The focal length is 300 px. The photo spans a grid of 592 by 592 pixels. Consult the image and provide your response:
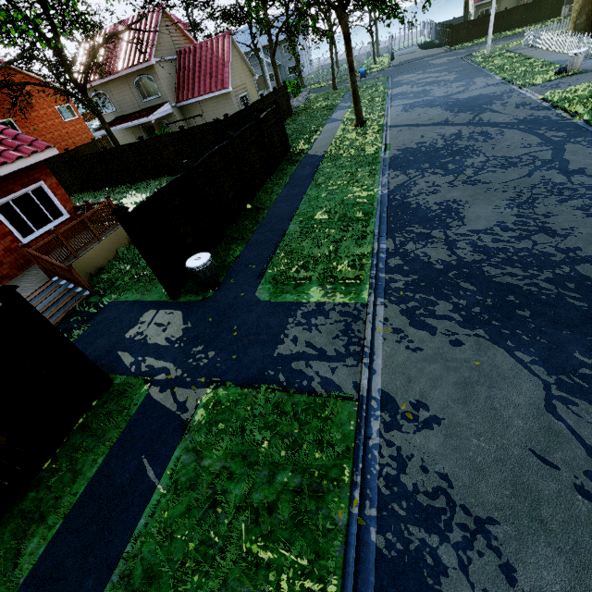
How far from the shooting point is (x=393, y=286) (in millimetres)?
6574

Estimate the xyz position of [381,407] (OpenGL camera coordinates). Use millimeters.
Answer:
(1321, -1721, -4570)

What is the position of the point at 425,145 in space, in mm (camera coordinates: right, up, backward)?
(5606, 6530, -12859)

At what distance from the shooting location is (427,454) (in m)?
3.91

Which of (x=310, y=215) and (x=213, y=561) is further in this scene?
(x=310, y=215)

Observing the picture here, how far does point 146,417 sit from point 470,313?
6199mm

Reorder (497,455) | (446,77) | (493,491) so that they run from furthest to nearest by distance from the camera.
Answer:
(446,77) → (497,455) → (493,491)

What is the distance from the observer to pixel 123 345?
6949 millimetres

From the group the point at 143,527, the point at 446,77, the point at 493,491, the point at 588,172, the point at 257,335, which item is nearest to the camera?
the point at 493,491

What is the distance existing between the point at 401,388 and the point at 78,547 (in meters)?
5.03

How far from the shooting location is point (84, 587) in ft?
11.8

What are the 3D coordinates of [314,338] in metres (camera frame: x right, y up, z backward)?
(0.36, -0.84, -5.88)

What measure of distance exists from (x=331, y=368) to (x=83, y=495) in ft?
14.1

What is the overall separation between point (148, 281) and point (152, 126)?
31.6 m

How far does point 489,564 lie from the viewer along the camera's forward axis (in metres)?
3.03

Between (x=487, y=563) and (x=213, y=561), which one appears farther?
(x=213, y=561)

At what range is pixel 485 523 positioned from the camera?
327 cm

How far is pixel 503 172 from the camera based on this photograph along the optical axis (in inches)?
365

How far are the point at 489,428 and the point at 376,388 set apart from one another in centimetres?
157

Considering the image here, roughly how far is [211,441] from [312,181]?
35.4 feet

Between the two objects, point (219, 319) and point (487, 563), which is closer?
point (487, 563)

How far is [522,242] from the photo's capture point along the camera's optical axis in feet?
21.6

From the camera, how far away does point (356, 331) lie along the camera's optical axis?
5.81 metres
